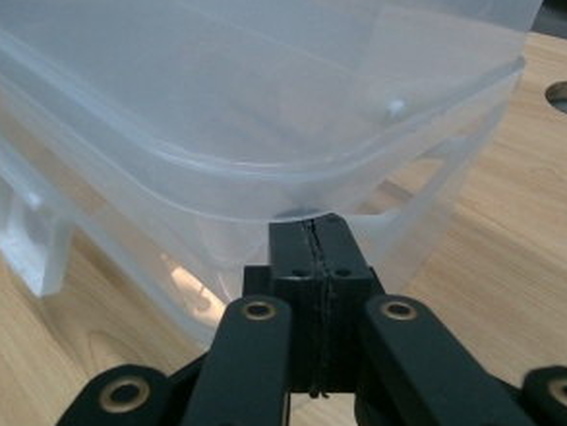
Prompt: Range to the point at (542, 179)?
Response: 11.8 inches

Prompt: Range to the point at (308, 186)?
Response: 4.7 inches

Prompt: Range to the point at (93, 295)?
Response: 10.4 inches

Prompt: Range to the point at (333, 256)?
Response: 3.5 inches

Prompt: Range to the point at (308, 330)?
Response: 3.3 inches

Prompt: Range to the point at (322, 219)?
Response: 4.8 inches

